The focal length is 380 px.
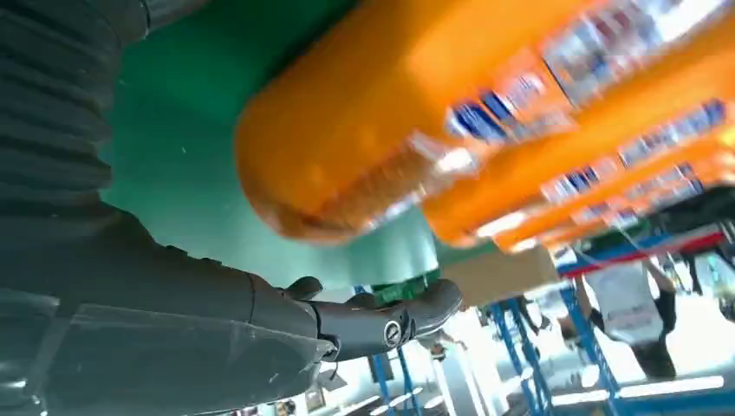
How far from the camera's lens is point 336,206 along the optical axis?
0.537 ft

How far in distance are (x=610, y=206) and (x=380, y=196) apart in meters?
0.29

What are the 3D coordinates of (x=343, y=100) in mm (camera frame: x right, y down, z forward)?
(-9, -41, 140)

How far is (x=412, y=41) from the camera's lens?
12.2 cm

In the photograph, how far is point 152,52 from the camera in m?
0.15

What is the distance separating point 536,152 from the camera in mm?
233

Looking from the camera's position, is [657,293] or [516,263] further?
[657,293]

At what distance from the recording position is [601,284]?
2331 mm

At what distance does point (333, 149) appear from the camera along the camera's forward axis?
0.15m

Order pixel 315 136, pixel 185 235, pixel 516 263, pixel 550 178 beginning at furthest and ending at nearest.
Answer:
pixel 516 263 → pixel 185 235 → pixel 550 178 → pixel 315 136

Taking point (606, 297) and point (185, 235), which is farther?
point (606, 297)

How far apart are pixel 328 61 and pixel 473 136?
0.203ft

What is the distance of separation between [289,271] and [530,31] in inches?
20.19

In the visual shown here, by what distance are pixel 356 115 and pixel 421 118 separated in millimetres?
24

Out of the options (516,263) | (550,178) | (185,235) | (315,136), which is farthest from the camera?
(516,263)

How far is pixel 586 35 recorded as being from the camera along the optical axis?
0.359 feet

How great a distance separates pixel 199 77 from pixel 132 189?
0.393 ft

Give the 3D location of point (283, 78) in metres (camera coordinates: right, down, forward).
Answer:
(-0.037, -0.058, 0.165)

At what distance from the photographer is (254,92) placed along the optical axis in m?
0.18

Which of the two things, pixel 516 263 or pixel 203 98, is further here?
pixel 516 263

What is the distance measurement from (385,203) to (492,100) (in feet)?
0.20

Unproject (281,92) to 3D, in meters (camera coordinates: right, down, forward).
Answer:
(-0.037, -0.051, 0.160)

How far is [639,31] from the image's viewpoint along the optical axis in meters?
0.11
